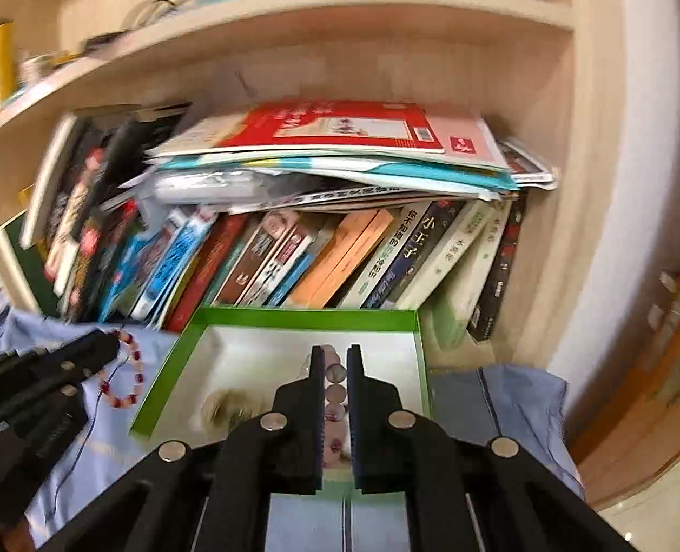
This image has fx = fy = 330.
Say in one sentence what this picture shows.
Black gripper jaws hold a string of pale pinkish beads over a white tray with a green rim, in front of a shelf full of books.
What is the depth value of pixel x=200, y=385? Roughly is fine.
15 inches.
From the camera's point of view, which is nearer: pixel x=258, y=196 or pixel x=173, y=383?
Pixel x=258, y=196.
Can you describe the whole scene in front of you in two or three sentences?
A light wooden bookshelf holds a row of leaning books, with more books and papers stacked flat on top of them. Below it, a white tray with a green rim sits on blue fabric, with a blurry light brownish object inside. Black gripper jaws hold pale pinkish beads over the tray, and a ring of red beads hangs at another black gripper on the left.
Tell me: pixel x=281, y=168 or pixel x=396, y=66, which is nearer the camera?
Pixel x=281, y=168.
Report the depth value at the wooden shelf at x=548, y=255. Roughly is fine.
10 inches.
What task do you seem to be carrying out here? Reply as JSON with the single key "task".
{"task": "handling beaded bracelets over a green-rimmed white tray"}
